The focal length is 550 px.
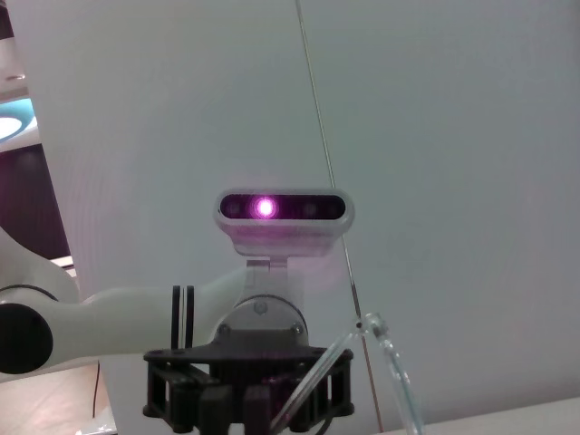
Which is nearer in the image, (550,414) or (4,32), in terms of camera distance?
(550,414)

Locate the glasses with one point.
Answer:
[397, 366]

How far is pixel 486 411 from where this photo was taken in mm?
760

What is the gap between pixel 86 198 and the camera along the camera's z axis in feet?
2.508

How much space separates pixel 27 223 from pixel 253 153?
3912mm

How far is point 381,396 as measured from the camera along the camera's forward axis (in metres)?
0.771

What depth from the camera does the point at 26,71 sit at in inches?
29.48

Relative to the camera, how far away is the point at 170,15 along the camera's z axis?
2.366ft

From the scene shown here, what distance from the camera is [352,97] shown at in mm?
717

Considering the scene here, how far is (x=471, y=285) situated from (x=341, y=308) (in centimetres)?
17.7

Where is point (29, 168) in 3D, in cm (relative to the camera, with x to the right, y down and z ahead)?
(-197.4, -37.6, 410.4)

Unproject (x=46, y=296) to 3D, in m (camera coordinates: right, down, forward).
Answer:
(-0.201, 0.063, 0.446)

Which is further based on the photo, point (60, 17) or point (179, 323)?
point (60, 17)

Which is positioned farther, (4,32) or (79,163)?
(4,32)

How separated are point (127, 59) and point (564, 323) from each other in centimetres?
67.7

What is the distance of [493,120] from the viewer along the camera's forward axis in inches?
27.84

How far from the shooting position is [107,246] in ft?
2.529

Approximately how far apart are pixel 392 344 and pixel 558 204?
0.934 ft
